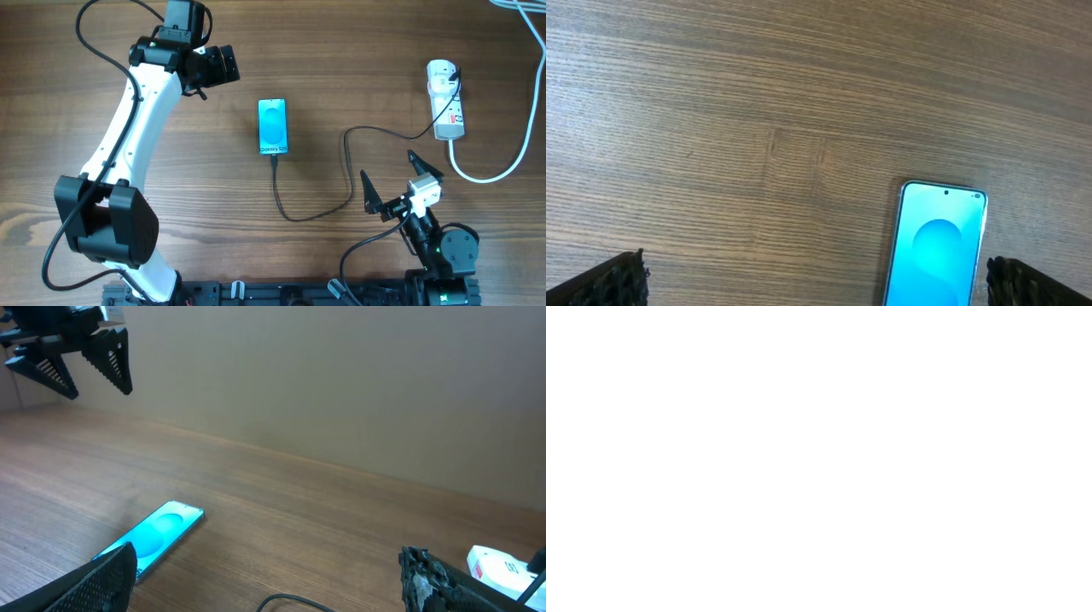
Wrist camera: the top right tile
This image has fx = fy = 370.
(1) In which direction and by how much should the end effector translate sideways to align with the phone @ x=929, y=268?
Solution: 8 cm right.
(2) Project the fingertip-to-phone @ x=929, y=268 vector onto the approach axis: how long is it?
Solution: 14 cm.
